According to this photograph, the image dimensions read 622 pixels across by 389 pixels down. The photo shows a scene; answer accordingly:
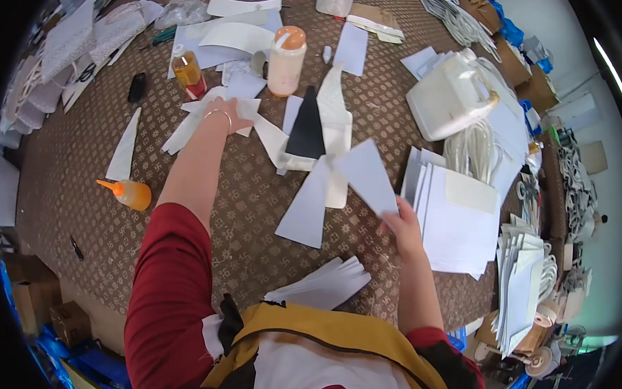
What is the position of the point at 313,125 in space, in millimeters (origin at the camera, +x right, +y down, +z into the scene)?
(7, -180, 548)

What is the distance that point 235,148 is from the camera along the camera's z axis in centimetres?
50.9

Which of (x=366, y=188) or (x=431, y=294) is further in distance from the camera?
(x=366, y=188)

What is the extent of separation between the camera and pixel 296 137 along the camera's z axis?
527 millimetres

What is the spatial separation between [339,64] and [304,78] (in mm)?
117

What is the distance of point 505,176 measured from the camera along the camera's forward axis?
0.643 meters

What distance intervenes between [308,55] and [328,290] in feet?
2.241

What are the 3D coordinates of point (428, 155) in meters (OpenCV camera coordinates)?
(0.350, -0.115, 0.573)

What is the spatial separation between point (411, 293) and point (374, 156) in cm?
30.9

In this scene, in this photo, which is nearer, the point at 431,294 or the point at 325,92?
the point at 431,294

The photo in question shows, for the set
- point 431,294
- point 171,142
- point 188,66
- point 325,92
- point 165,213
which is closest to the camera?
point 165,213

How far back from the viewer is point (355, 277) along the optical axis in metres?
0.473

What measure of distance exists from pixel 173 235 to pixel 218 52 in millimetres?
608

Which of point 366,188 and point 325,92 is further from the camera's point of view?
point 325,92

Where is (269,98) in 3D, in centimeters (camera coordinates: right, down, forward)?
(-11.5, -26.0, 54.5)

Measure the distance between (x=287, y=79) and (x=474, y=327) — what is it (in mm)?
2180

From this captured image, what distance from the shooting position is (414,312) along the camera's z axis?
1.116ft

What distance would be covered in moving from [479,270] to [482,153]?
0.418m

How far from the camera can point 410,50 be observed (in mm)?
703

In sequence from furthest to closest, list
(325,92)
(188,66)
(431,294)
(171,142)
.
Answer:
(325,92) > (171,142) > (188,66) > (431,294)

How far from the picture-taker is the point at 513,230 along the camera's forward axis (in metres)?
0.587

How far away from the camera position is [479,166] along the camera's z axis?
0.576 m

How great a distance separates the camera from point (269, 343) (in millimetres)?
205
